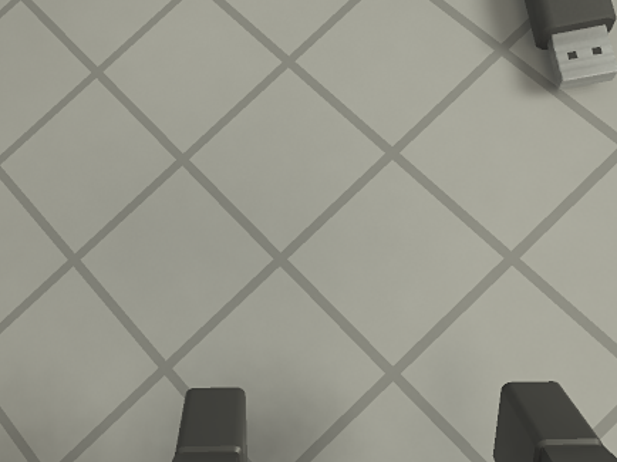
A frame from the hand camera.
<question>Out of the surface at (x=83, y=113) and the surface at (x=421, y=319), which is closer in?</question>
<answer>the surface at (x=421, y=319)</answer>
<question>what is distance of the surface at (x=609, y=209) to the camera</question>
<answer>approximately 6.2 in</answer>
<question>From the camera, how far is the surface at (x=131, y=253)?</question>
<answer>approximately 6.7 in</answer>
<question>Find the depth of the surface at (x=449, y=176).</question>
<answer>approximately 6.5 in</answer>
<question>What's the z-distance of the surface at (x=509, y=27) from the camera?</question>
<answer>approximately 6.8 in</answer>
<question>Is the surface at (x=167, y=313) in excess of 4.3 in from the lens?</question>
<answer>yes</answer>
